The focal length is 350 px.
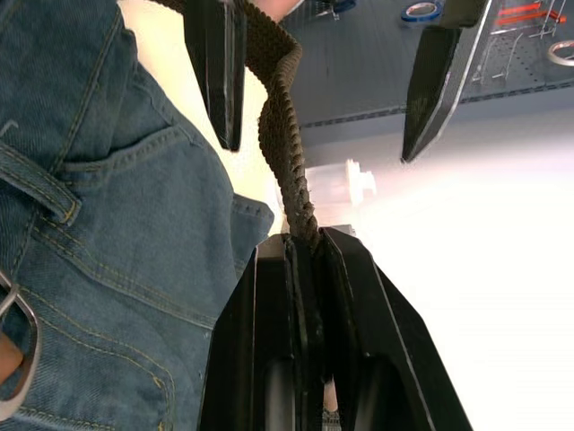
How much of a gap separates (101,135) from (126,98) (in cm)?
4.4

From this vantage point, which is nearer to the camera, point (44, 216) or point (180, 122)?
point (44, 216)

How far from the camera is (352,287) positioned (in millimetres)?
65

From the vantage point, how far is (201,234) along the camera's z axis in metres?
0.319

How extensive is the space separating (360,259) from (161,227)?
219mm

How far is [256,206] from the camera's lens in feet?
1.472

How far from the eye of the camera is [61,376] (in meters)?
0.153

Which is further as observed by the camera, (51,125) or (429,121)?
(51,125)

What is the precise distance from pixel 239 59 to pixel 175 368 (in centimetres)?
21.2

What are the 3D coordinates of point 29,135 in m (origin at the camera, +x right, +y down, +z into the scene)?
(-0.108, -0.033, 0.146)

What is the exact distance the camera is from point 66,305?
16.3cm

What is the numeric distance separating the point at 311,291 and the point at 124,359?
0.168 meters

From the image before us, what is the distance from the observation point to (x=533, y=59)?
775mm

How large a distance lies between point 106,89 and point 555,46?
3.132 ft

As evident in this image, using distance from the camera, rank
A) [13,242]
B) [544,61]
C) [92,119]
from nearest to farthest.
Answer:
[13,242] < [92,119] < [544,61]

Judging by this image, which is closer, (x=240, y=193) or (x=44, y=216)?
(x=44, y=216)

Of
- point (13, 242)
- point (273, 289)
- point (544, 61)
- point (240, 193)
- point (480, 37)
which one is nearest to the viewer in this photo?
point (273, 289)

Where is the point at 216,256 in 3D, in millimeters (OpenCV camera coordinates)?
(-68, 42, 340)

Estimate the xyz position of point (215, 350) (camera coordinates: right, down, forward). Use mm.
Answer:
(-12, 24, 61)

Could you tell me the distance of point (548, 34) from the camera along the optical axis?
2.582 feet

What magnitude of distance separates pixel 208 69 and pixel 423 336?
0.094 m

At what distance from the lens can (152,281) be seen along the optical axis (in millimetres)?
240

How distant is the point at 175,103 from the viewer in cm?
32.5
